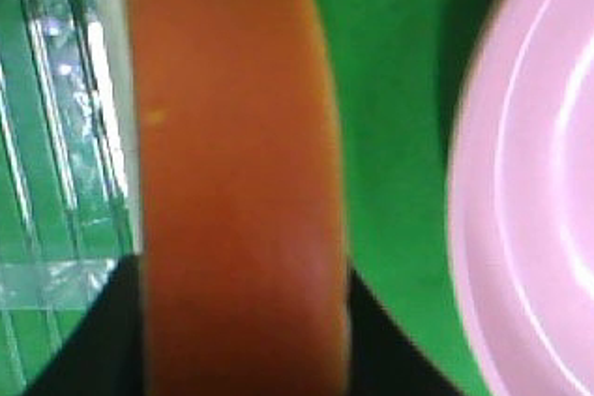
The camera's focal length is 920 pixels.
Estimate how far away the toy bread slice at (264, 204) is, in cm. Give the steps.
Actual span: about 1.9 cm
Edge pixels: (141, 219), (342, 196)
Span in pixels = sqrt((342 - 141)^2 + (219 - 196)^2) = 202 px
Depth = focal length * actual span / span in pixels = 920 * 1.9 / 202 = 8.7 cm
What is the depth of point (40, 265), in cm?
22.8
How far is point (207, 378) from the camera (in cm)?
8.1
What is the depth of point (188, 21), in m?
0.09
